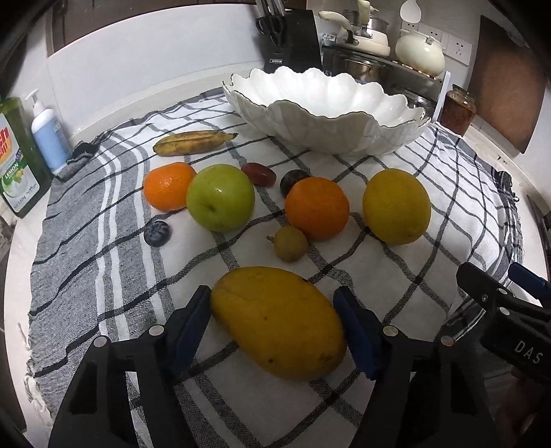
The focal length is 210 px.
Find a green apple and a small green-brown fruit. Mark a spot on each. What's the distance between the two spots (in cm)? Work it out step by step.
Green apple: pixel (220, 196), depth ≈ 12.8 cm
Small green-brown fruit: pixel (291, 243), depth ≈ 13.2 cm
Gap in the image plane ≈ 5.3 cm
Depth gap = 13.2 - 12.8 = 0.4 cm
Total distance = √(gap in the image plane² + depth gap²) = √(5.3² + 0.4²) = 5.3 cm
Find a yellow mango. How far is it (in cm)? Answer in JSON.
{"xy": [279, 322], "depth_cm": 8.4}
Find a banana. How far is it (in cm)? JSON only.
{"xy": [193, 142], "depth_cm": 21.0}
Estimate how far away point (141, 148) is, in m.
0.247
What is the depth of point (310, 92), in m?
0.322
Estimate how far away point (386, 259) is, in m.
0.143
